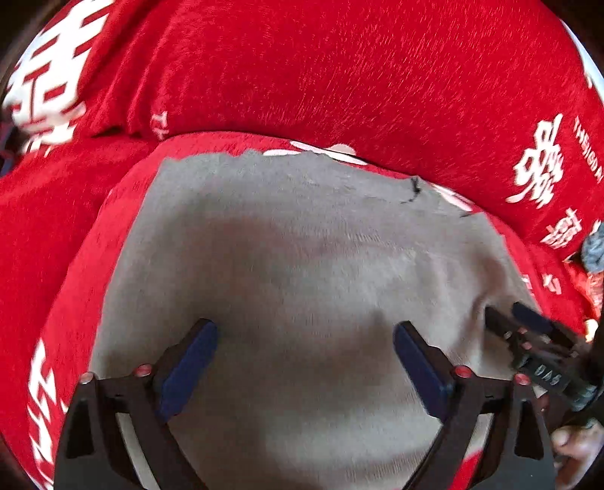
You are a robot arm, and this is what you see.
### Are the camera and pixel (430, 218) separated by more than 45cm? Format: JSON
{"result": false}

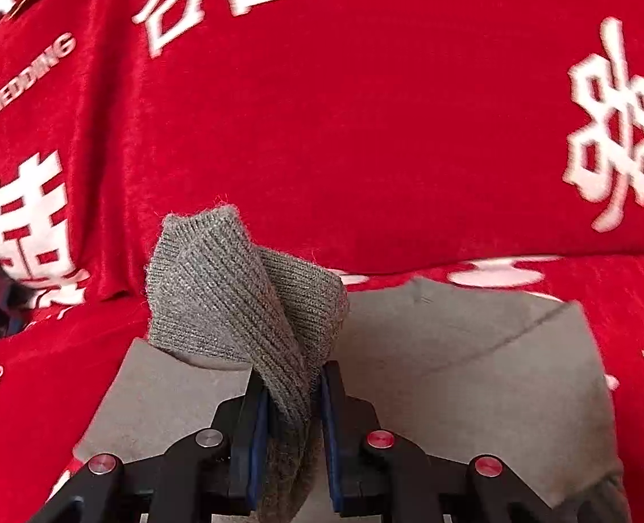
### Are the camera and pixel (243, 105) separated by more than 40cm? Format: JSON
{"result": false}

